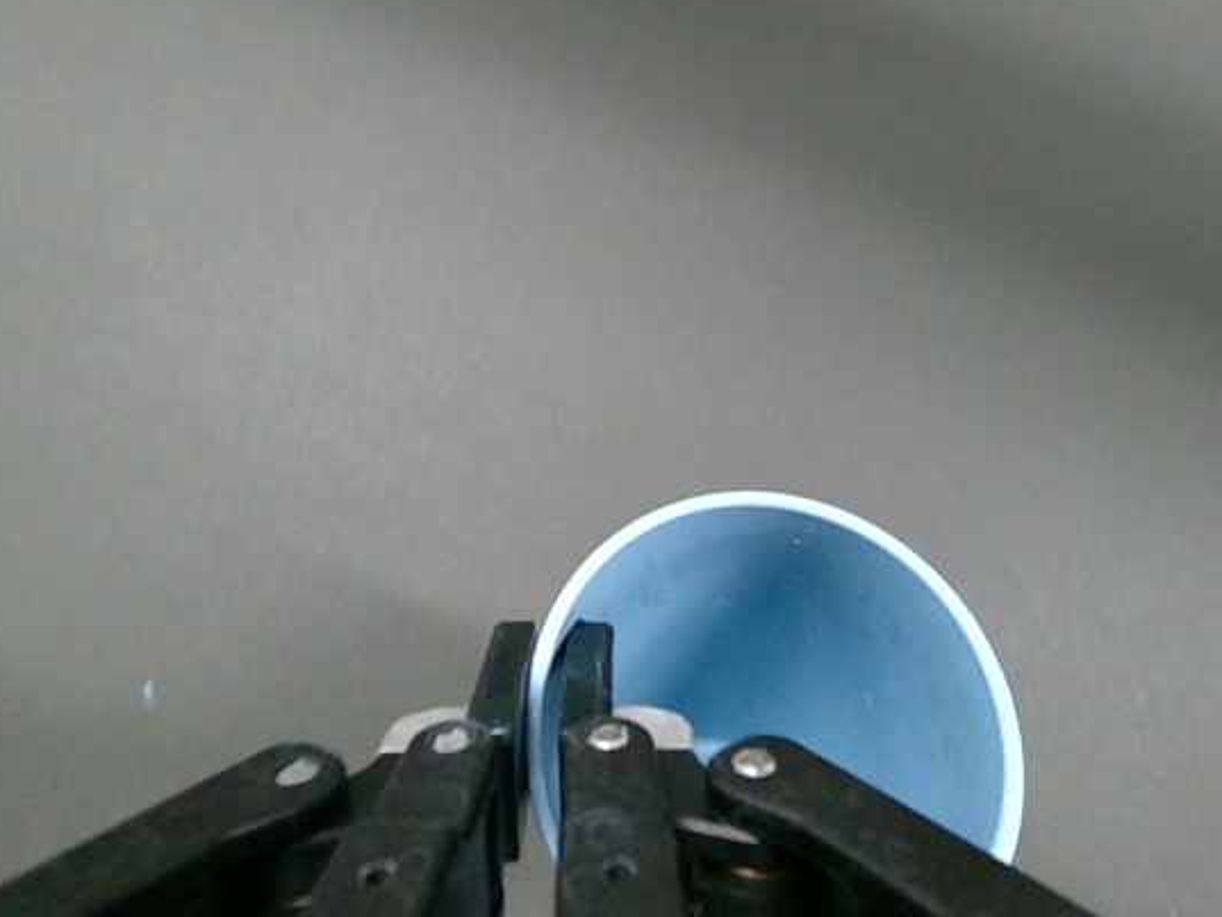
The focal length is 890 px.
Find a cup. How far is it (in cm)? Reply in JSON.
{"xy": [768, 610], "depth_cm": 19.0}
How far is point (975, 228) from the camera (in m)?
0.355
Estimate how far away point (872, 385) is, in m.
0.332
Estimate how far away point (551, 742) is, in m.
0.143
